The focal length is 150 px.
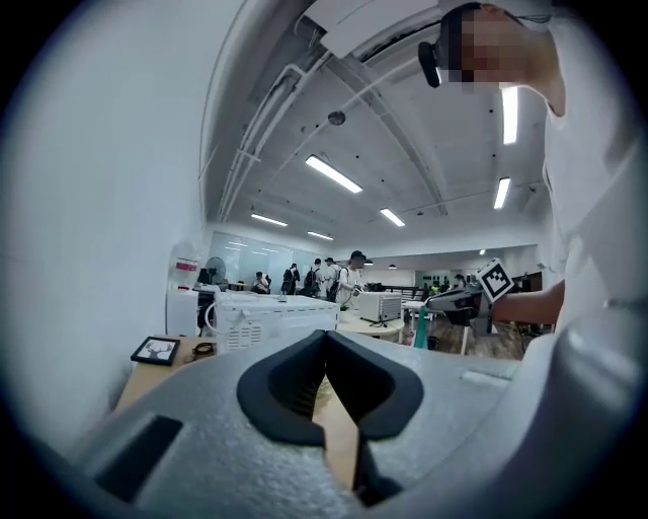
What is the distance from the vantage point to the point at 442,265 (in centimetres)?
441.1

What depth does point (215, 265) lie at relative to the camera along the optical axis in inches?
154.08

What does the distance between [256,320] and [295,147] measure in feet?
11.257

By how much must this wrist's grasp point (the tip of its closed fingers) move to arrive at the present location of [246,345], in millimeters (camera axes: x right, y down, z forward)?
(-231, 205, 263)

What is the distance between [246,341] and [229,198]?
3888 millimetres

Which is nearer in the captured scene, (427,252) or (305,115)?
(305,115)

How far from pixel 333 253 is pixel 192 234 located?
15.875 ft

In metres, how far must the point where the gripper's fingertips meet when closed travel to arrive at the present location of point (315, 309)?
0.464

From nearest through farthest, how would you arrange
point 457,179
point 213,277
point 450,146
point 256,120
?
point 256,120
point 450,146
point 457,179
point 213,277

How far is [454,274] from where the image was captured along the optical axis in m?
4.271

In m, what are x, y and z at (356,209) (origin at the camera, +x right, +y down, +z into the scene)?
(1.140, -1.607, 5.171)

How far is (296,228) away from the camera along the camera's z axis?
580.0 cm

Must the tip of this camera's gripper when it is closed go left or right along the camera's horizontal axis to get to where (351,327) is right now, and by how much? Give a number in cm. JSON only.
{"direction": "right", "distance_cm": 21.1}

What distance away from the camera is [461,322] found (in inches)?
10.64

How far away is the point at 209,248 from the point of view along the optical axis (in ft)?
13.897

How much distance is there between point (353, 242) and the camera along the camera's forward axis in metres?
5.968

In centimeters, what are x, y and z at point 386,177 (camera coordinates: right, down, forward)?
(154.0, -192.4, 341.8)

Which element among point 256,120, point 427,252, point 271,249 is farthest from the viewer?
point 271,249

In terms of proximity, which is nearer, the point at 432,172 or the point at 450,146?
the point at 450,146

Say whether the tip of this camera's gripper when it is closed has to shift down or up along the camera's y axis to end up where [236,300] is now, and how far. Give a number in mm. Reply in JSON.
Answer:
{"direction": "down", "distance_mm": 85}

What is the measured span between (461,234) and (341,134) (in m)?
4.581

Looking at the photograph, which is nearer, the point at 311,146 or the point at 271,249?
the point at 311,146

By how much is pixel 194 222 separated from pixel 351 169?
3452 mm

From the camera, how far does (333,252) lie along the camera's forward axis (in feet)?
20.387

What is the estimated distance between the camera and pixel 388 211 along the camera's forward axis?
11.689 feet

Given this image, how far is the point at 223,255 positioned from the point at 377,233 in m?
5.489

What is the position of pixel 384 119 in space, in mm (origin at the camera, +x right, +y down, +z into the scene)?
(906, -2063, 1769)
